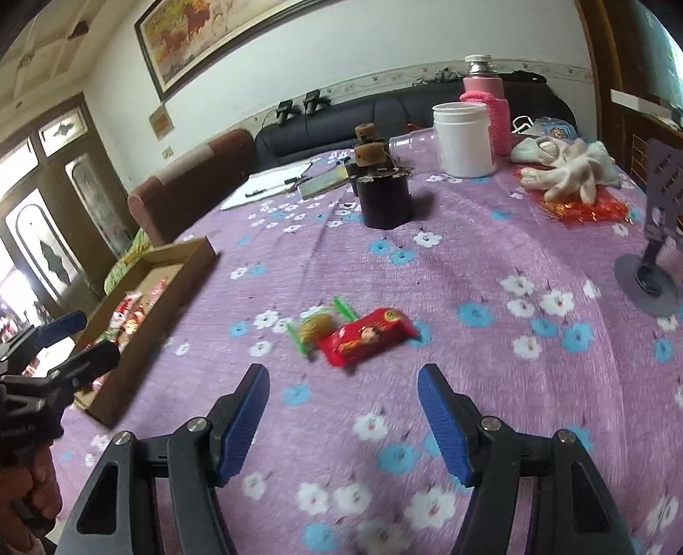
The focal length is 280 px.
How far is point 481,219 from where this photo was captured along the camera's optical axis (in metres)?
0.247

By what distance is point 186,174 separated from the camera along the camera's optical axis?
52.10 inches

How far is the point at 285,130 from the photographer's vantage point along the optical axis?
1.472 meters

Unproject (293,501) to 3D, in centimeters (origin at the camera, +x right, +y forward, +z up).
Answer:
(-2.8, 11.8, -12.6)

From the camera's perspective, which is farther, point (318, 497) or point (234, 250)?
point (234, 250)

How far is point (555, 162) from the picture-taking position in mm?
283

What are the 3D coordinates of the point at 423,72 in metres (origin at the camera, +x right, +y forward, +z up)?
(0.448, 1.190, 1.155)

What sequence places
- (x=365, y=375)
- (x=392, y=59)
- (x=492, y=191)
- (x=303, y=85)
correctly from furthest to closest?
(x=303, y=85) → (x=392, y=59) → (x=492, y=191) → (x=365, y=375)

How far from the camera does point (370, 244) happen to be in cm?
28.7

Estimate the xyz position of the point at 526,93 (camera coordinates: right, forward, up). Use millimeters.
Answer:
(894, 912, 923)

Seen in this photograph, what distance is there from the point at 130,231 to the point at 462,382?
146.57 inches

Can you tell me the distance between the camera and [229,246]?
41.1 centimetres

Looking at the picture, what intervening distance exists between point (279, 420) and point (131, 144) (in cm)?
335.9

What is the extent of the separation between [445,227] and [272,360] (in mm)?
210

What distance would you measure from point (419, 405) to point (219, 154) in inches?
71.52

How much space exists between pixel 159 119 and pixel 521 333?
289.4cm

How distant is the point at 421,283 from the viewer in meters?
0.225

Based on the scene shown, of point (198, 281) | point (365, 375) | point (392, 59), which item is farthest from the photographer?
point (392, 59)

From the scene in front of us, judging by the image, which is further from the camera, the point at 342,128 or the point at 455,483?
the point at 342,128

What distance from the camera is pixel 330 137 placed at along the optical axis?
54.43 inches

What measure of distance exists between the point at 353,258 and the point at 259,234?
0.620ft

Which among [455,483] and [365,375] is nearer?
[455,483]

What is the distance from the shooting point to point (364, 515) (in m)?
0.103
